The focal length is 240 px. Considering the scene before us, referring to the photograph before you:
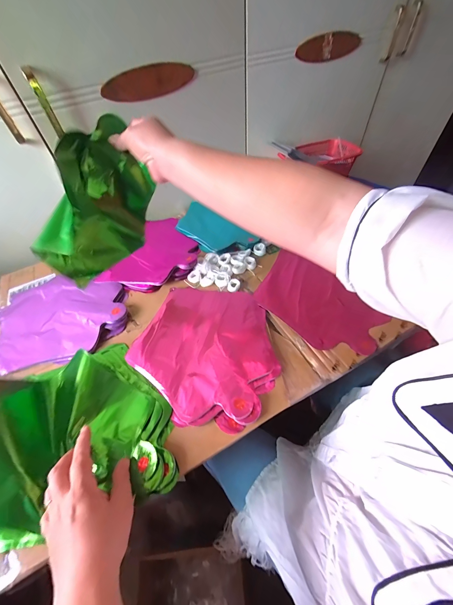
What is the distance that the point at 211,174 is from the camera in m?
0.293

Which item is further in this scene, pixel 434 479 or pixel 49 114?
pixel 49 114

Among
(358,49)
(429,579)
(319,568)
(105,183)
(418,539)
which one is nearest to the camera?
(429,579)

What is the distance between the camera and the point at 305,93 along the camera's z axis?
88.0 cm

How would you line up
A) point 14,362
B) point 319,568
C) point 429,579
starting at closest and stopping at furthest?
point 429,579, point 319,568, point 14,362

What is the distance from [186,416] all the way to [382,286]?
293 millimetres

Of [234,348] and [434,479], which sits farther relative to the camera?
[234,348]

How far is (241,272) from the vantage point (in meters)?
0.520

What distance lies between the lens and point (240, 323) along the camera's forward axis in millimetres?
437

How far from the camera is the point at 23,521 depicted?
0.280 m

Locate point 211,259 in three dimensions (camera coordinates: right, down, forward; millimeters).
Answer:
(-33, -97, 549)

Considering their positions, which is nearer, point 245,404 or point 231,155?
point 231,155

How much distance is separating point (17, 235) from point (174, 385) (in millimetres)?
624

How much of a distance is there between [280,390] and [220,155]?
333mm

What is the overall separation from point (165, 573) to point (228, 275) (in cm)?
80.2

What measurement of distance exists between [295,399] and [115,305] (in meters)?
0.364

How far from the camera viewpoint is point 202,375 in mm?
379

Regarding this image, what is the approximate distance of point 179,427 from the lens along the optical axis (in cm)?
34.7

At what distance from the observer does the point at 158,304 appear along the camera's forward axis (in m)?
0.485

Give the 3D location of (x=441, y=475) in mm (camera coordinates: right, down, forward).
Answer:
(166, 133, 188)

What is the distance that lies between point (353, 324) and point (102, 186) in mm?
475

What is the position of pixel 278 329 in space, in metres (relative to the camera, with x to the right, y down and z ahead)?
(0.095, 0.049, 0.444)

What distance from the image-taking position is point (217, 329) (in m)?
0.427
